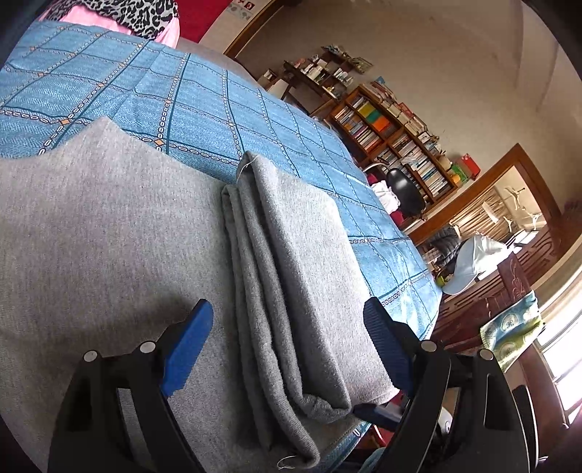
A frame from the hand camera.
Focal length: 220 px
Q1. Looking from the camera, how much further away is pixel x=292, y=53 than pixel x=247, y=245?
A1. 108.5 in

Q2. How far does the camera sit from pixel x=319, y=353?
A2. 4.9 in

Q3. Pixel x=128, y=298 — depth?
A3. 4.0 in

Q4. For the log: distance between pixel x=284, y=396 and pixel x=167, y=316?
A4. 3.2 in

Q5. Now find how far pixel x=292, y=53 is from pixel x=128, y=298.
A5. 171.4 in

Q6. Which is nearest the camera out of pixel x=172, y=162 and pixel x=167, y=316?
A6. Pixel x=167, y=316

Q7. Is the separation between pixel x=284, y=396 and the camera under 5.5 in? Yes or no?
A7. Yes

